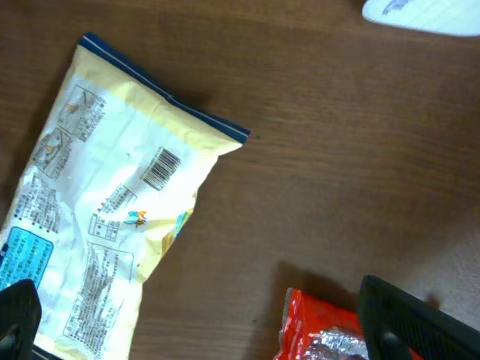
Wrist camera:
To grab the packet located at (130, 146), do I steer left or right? left
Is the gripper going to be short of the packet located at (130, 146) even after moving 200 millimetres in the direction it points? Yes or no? no
